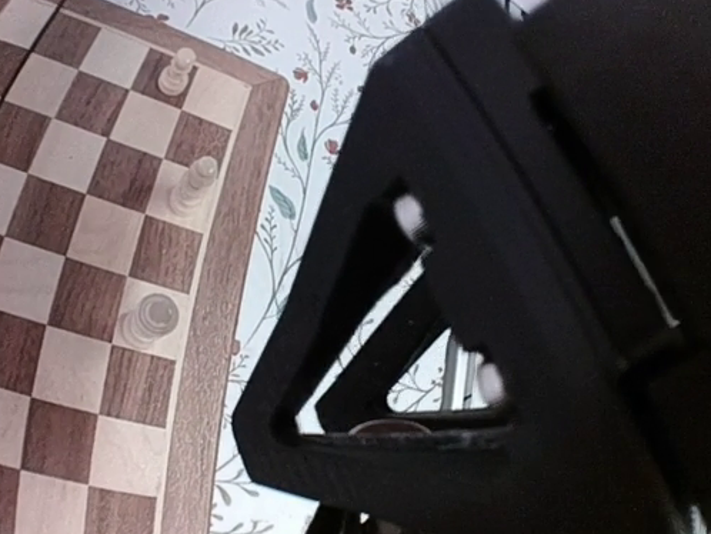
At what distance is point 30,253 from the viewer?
177 mm

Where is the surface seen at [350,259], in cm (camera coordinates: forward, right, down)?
(6.7, -0.1, -0.1)

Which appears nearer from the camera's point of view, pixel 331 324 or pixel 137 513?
pixel 331 324

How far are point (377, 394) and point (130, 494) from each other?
0.442 feet

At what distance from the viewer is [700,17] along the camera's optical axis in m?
0.028

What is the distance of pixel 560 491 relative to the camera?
0.042 metres

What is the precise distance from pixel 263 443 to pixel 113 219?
15.9cm

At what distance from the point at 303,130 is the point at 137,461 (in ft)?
0.711

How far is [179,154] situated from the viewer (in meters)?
0.227

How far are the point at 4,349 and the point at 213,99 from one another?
0.533 feet

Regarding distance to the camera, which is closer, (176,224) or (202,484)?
(202,484)

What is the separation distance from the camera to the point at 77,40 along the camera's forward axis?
20.7 centimetres

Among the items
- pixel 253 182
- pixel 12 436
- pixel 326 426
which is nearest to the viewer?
pixel 326 426

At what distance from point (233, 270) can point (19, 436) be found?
125 mm

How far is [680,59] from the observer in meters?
0.030

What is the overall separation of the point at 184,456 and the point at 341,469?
6.03 inches

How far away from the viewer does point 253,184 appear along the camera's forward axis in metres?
0.247

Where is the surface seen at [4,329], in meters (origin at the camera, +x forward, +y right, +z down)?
(0.165, -0.144, 0.027)

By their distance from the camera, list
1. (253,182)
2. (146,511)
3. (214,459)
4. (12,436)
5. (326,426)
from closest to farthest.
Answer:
(326,426) < (12,436) < (146,511) < (214,459) < (253,182)

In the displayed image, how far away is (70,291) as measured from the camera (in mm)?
184

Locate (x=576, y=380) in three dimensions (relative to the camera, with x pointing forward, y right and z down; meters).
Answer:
(0.041, 0.020, 0.011)

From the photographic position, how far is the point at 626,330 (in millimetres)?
39
